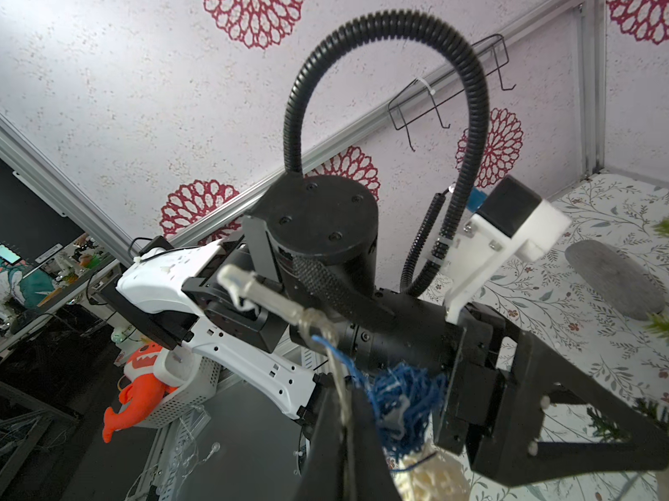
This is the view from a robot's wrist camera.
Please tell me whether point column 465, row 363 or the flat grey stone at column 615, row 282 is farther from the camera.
The flat grey stone at column 615, row 282.
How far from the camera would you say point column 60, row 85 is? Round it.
Roughly 19 inches.
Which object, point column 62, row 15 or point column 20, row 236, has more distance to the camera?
Point column 20, row 236.
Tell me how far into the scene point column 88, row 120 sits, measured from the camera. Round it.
Roughly 20 inches.
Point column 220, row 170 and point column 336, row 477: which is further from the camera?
Point column 220, row 170.
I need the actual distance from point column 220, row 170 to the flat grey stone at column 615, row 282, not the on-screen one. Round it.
Roughly 29 inches.
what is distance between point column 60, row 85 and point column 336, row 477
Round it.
Roughly 27 inches.
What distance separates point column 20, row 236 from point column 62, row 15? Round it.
Roughly 23 inches.
